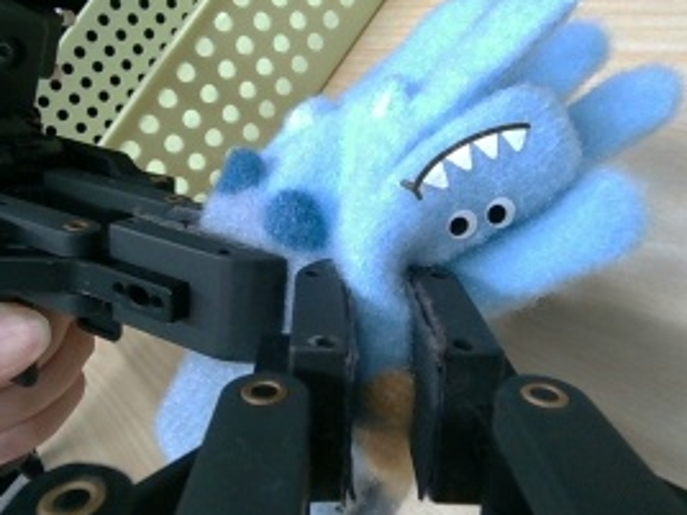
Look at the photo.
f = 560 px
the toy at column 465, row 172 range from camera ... 90 mm.
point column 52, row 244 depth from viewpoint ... 116 mm.
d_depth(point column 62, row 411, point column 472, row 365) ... 113 mm.
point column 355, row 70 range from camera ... 303 mm.
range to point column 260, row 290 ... 110 mm.
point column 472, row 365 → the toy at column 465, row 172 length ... 33 mm.
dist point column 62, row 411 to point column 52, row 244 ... 95 mm.
